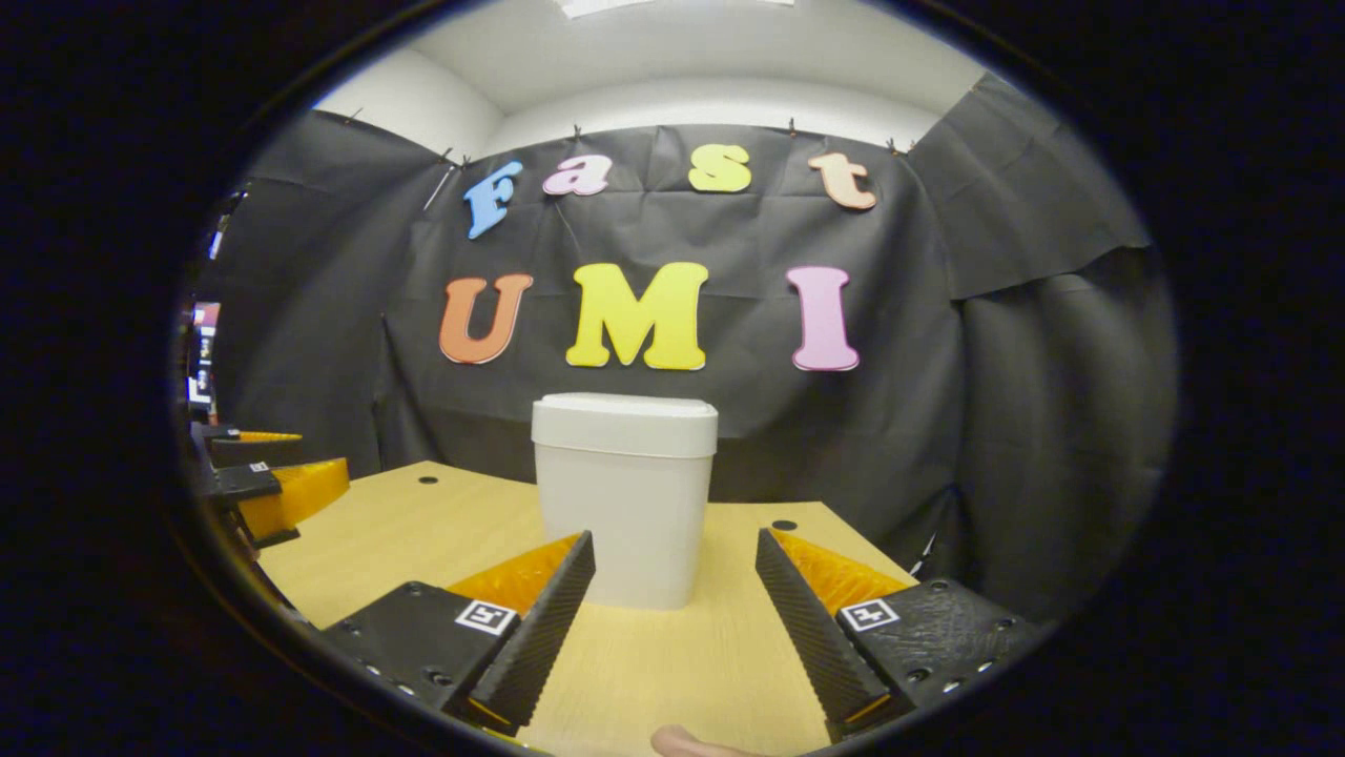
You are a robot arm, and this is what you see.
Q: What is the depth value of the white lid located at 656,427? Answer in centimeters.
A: That's 31.0 centimeters.
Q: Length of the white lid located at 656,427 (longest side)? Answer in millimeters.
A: It comes to about 184 millimeters.
